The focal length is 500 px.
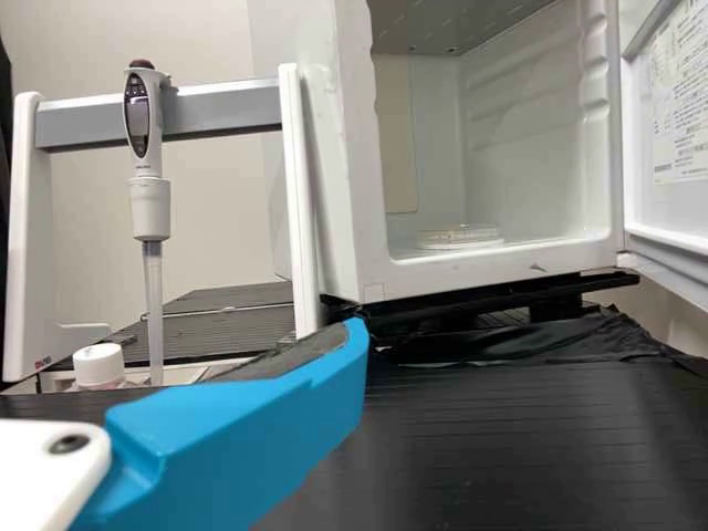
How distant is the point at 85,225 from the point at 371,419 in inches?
39.84

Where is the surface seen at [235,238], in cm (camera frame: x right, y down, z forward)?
(-26.0, -5.9, 109.2)

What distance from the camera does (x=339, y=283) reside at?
1.460 feet

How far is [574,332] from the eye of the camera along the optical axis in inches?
18.57

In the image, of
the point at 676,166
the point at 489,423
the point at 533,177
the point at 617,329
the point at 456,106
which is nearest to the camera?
the point at 489,423

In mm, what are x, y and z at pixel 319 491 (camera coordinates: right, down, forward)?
(-17, 109, 241)

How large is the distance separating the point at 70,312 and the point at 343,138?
0.973 meters

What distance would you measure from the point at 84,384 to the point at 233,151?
736mm

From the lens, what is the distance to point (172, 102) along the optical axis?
1.489 feet

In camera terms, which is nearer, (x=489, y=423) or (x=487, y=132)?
(x=489, y=423)

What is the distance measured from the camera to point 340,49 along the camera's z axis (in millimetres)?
401

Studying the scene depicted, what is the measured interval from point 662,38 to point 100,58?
3.579 ft

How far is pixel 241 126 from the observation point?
1.509ft

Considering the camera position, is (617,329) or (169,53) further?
(169,53)

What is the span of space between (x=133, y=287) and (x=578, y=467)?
106.8 cm

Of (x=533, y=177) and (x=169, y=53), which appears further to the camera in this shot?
(x=169, y=53)

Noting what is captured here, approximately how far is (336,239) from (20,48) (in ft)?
3.469

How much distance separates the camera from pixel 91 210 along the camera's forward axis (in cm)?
110.2

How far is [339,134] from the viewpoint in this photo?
0.417 meters

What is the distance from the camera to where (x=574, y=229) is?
22.35 inches

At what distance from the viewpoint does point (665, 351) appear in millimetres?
384

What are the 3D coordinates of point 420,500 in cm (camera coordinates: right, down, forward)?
(3.0, 10.6, 22.5)

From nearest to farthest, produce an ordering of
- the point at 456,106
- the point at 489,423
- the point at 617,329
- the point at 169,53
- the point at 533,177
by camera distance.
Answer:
the point at 489,423 < the point at 617,329 < the point at 533,177 < the point at 456,106 < the point at 169,53
